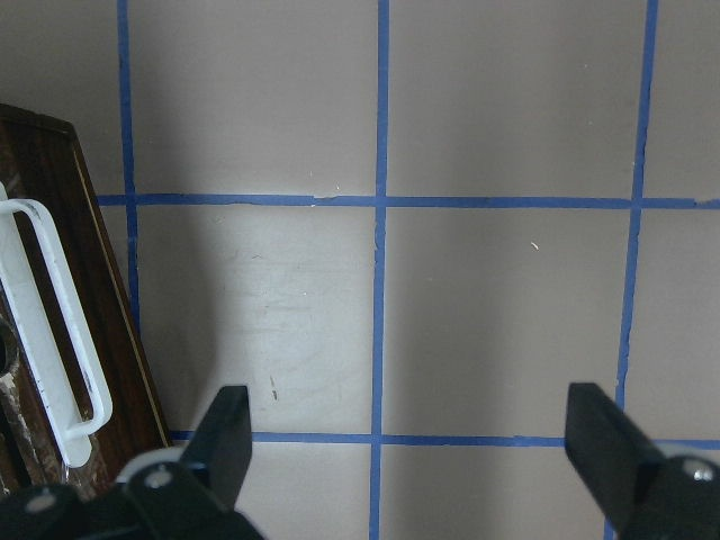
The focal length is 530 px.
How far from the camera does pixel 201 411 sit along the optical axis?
1.690 feet

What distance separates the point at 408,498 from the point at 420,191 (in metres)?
0.304

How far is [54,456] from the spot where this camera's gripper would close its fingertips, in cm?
28.6

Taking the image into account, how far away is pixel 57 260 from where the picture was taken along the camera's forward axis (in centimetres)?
33.7

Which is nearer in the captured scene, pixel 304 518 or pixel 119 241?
pixel 119 241

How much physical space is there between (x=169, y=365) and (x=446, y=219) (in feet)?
0.980

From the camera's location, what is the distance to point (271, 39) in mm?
466

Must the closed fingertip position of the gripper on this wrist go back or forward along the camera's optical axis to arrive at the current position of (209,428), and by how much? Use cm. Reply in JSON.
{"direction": "back", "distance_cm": 3.8}

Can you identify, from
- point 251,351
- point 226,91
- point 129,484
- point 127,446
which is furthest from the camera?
point 251,351

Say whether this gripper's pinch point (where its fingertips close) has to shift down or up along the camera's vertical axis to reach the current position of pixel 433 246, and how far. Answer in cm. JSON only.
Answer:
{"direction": "up", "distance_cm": 5.8}

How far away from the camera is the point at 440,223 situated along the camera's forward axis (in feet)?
1.596

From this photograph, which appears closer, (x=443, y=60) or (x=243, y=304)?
(x=443, y=60)

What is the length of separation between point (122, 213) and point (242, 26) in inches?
7.95

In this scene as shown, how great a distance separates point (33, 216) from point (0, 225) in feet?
0.071

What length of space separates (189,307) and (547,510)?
0.405 meters

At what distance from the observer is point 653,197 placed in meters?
0.480

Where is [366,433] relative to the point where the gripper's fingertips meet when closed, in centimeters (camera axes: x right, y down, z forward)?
(-1.4, 12.4, 35.8)

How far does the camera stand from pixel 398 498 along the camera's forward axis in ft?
1.726

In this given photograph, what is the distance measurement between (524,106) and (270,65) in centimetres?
23.0

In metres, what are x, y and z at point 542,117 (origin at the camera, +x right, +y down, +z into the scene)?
(0.156, -0.135, 0.471)

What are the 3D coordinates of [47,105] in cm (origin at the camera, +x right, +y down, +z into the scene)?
(-29.1, -14.8, 47.6)

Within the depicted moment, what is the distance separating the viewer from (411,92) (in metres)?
0.470

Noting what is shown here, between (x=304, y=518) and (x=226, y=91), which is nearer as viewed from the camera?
(x=226, y=91)

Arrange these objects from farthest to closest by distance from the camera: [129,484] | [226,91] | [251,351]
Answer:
[251,351]
[226,91]
[129,484]

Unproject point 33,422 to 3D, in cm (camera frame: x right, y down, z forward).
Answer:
(-20.8, 9.6, 32.4)

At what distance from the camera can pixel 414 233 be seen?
0.488 meters

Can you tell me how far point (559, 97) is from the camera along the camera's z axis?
1.537ft
